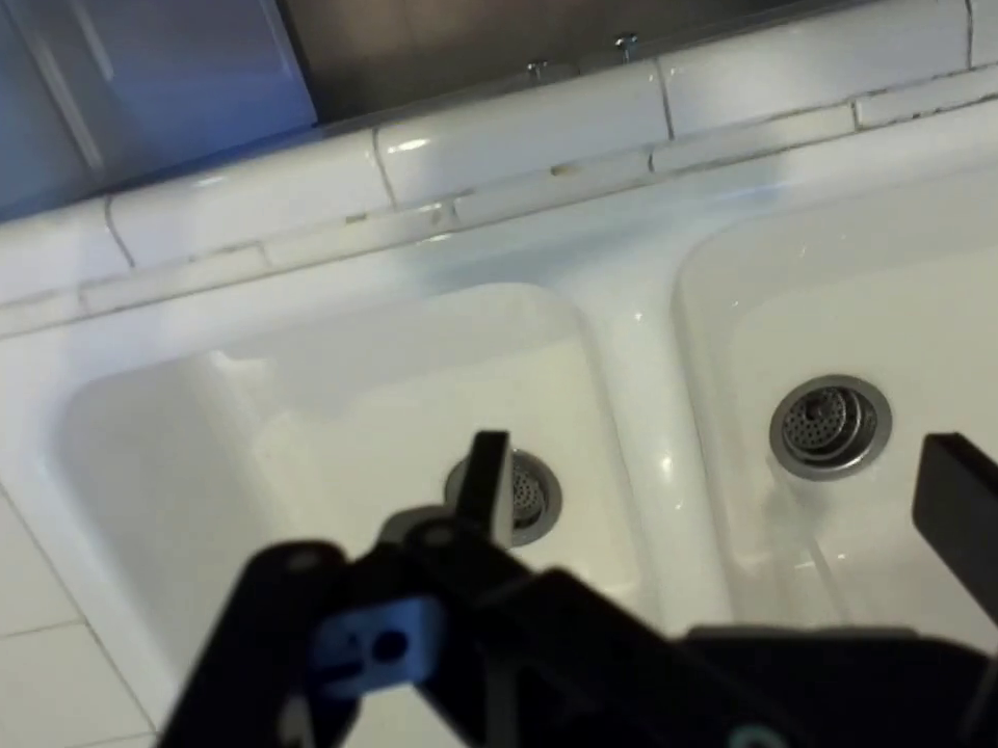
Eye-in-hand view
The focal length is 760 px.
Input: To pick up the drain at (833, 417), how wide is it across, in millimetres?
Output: 111
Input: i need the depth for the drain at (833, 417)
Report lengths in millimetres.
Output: 709
